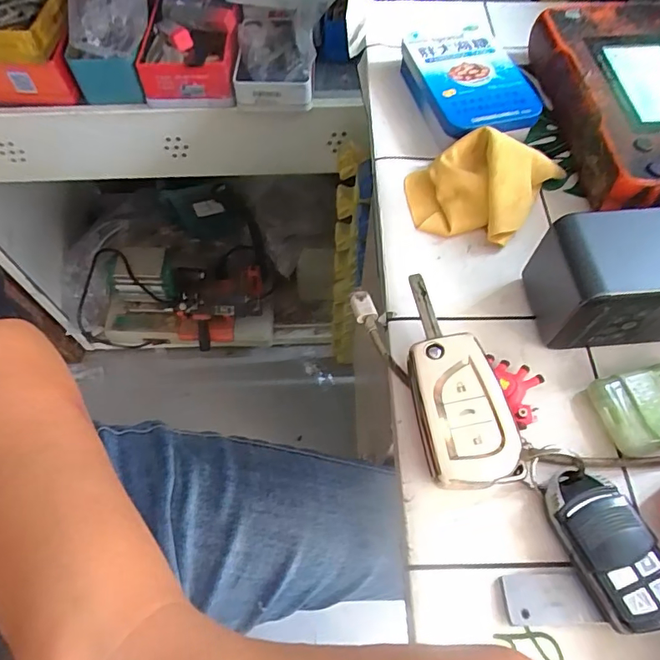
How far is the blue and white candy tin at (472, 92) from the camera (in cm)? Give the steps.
Endpoints: (407, 87), (534, 88)
Real size ≈ 8.5 cm
Size in the image = √((534 - 407)² + (88 - 87)²) = 127 px
Focal length ≈ 490 px
Distance = focal length · real size / size in the image = 490 · 8.5 / 127 = 32.8 cm
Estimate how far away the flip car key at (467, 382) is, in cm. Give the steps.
Endpoints: (419, 274), (478, 488)
Real size ≈ 10.2 cm
Size in the image = √((478 - 419)² + (488 - 274)²) = 222 px
Distance = focal length · real size / size in the image = 490 · 10.2 / 222 = 22.5 cm
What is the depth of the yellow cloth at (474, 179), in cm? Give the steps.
Endpoints: (509, 135), (424, 233)
Real size ≈ 7.5 cm
Size in the image = √((509 - 424)² + (233 - 135)²) = 130 px
Distance = focal length · real size / size in the image = 490 · 7.5 / 130 = 28.3 cm
